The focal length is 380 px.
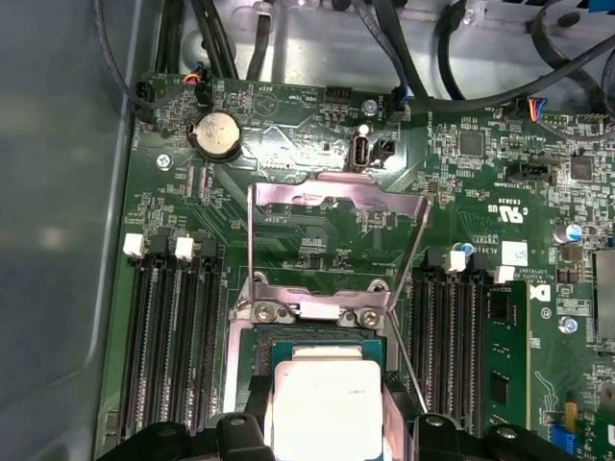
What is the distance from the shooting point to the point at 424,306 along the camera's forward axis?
17.4cm

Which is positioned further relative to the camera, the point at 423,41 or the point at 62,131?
the point at 423,41

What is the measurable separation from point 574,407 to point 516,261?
0.067m

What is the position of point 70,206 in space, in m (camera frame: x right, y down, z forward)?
(-0.083, -0.010, 0.134)

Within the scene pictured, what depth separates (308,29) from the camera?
204mm

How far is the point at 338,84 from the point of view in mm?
201

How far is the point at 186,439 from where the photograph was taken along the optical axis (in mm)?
100

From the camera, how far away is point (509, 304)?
0.156 metres

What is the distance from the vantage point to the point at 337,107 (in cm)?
18.6

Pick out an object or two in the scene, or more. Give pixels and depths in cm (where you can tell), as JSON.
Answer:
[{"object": "motherboard", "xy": [316, 144], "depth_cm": 18.2}, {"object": "cover", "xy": [336, 193]}]

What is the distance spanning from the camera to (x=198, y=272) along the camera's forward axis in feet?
0.550

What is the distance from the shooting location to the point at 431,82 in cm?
20.5

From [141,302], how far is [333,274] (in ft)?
0.280

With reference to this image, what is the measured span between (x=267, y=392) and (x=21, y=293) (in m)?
0.083

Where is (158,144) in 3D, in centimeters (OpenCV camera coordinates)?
(-6.9, -4.2, 17.7)

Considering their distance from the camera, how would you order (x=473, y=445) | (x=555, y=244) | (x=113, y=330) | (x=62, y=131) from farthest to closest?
(x=555, y=244) → (x=113, y=330) → (x=62, y=131) → (x=473, y=445)

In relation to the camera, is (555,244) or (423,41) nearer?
(555,244)

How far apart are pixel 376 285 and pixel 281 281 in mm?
44
